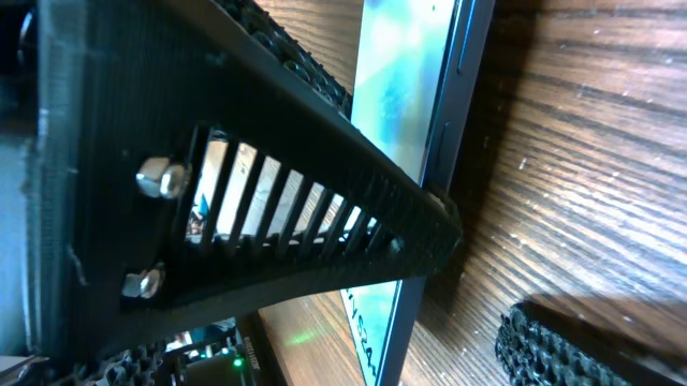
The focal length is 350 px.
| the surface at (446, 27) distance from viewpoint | 8.5 cm. |
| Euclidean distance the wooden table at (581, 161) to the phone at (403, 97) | 4.8 cm. |
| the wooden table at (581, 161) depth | 7.9 cm. |
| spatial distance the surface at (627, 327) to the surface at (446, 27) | 8.0 cm. |
